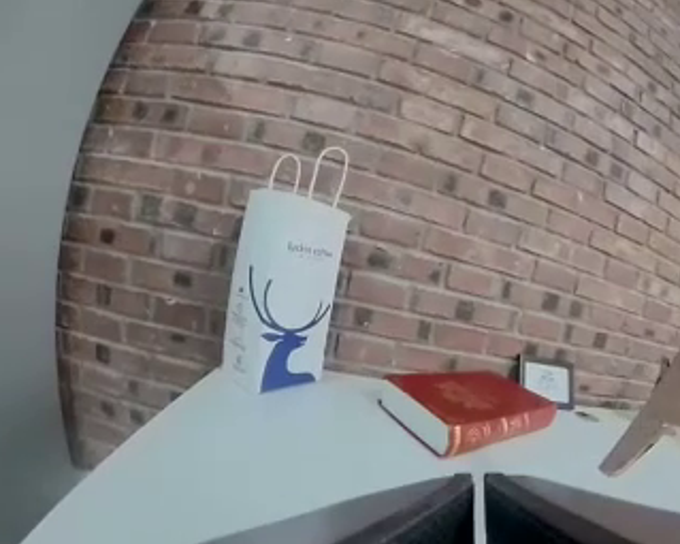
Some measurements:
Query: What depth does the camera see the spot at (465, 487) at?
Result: approximately 8.0 cm
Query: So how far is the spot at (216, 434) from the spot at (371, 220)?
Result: approximately 41.5 cm
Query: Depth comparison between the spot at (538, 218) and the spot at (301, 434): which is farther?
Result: the spot at (538, 218)
